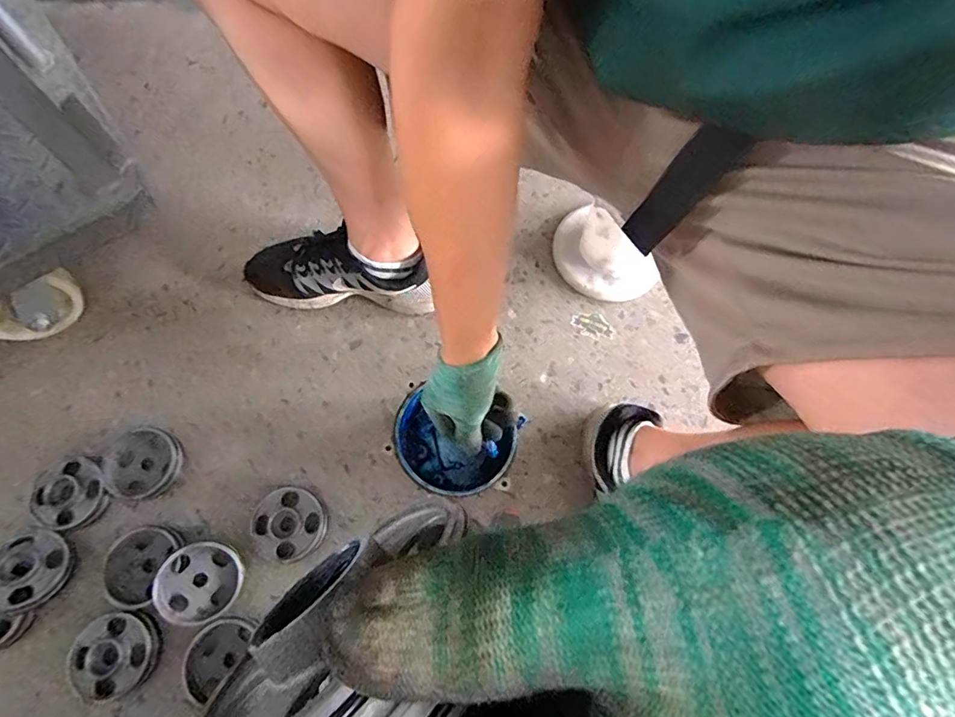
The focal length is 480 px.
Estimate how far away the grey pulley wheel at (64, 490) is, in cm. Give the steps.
Edge pixels: (30, 512), (104, 479)
Real size ≈ 10.1 cm
Size in the image = √((104 - 30)² + (512 - 479)²) = 81 px
Depth = focal length × real size / size in the image = 480 × 10.1 / 81 = 59.9 cm
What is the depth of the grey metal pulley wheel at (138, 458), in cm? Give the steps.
Edge pixels: (102, 462), (184, 462)
Real size ≈ 10.4 cm
Size in the image = 184 - 102 = 82 px
Depth = focal length × real size / size in the image = 480 × 10.4 / 82 = 60.9 cm
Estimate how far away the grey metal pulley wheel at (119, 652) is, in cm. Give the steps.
Edge pixels: (67, 657), (159, 657)
Real size ≈ 10.3 cm
Size in the image = 159 - 67 = 92 px
Depth = focal length × real size / size in the image = 480 × 10.3 / 92 = 53.7 cm
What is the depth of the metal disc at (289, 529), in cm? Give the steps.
Edge pixels: (249, 524), (328, 524)
Real size ≈ 9.8 cm
Size in the image = 328 - 249 = 79 px
Depth = focal length × real size / size in the image = 480 × 9.8 / 79 = 59.5 cm
